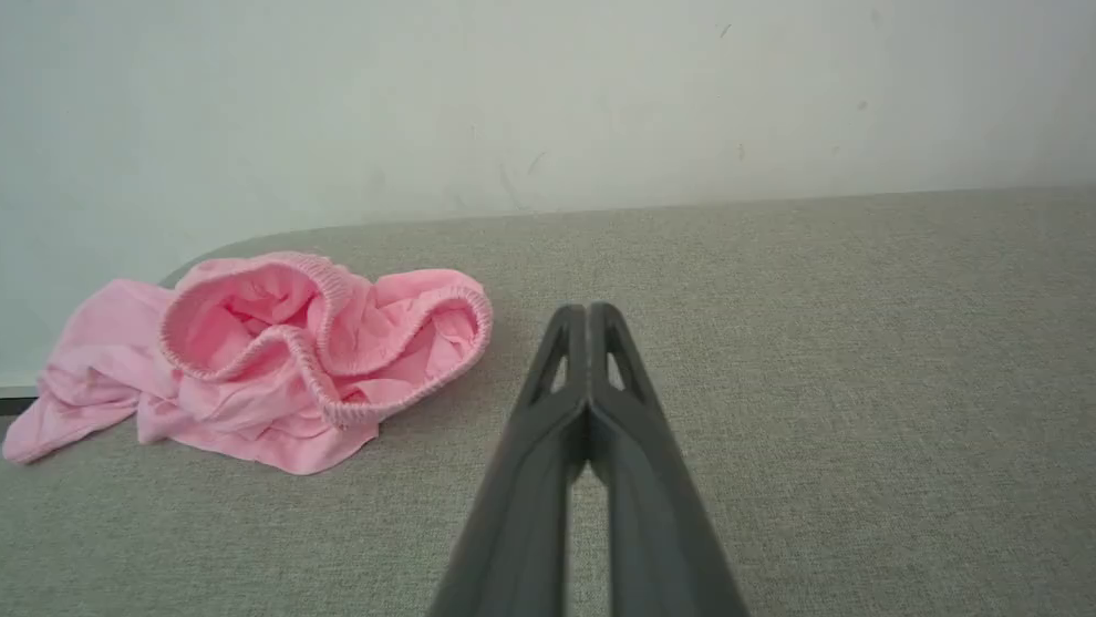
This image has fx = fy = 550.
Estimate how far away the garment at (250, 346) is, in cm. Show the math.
Real span ≈ 10.1 cm
Edge pixels: (245, 460), (254, 257)
Span in the image = √((254 − 245)² + (460 − 257)²) = 203 px
Depth = focal length × real span / span in the image = 550 × 10.1 / 203 = 27.4 cm
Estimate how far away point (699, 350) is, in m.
0.31
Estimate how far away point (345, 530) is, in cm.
23.6
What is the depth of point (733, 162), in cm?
61.3
